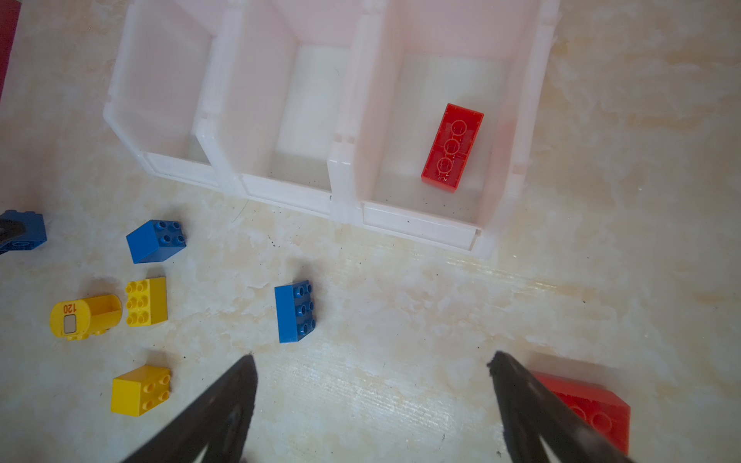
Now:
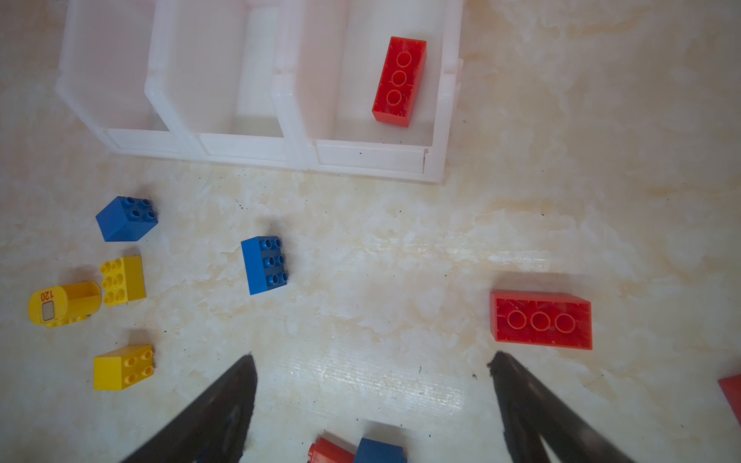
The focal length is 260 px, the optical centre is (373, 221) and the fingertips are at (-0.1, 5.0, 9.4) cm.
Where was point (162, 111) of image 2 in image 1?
[209, 151]
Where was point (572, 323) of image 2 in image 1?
[608, 423]
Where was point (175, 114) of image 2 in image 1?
[223, 155]
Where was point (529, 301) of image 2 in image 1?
[564, 392]
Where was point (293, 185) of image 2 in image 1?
[329, 230]
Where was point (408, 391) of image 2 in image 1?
[429, 458]
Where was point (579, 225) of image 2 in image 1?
[621, 318]
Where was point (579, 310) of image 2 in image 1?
[618, 412]
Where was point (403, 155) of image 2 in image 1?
[453, 231]
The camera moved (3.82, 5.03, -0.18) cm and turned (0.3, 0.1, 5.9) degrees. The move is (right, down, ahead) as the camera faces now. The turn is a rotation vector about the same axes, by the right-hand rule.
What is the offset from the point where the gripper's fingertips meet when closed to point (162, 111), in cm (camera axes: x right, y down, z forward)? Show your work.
In image 1: (209, 151)
Lens distortion: small
Without the rotation = (209, 151) rotated by (-0.3, -0.1, -5.9) degrees = (202, 170)
Disparity in y = 170 - 111 = 59 px
Pixels from centre = 170 - 221 = -51 px
Depth = (focal length * move down - pixels from centre * move ahead) / disparity = (260 * 5.03 - (-51) * (-0.18)) / 59 = (1307.8 - 9.18) / 59 = 1298.62 / 59 = 22.0 cm
Right of the camera: about -17.9 cm
Down from the camera: about -8.8 cm
From the fingertips = (right, down, depth) - fingertips = (-17.9, -8.8, 22.0) - (-0.1, 5.0, 9.4) = (-17.8, -13.8, 12.6) cm
Is that point where the fingertips would close? no
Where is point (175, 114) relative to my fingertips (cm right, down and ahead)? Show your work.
In image 1: (223, 155)
Lens distortion: small
Without the rotation = (223, 155) rotated by (-0.3, -0.1, -5.9) degrees = (217, 172)
Disparity in y = 172 - 114 = 58 px
Pixels from centre = 172 - 221 = -49 px
Depth = (focal length * move down - pixels from centre * move ahead) / disparity = (260 * 5.03 - (-49) * (-0.18)) / 58 = (1307.8 - 8.82) / 58 = 1298.98 / 58 = 22.4 cm
Right of the camera: about -17.1 cm
Down from the camera: about -8.7 cm
From the fingertips = (right, down, depth) - fingertips = (-17.1, -8.7, 22.4) - (-0.1, 5.0, 9.4) = (-17.0, -13.7, 13.0) cm
Is that point where the fingertips would close? no
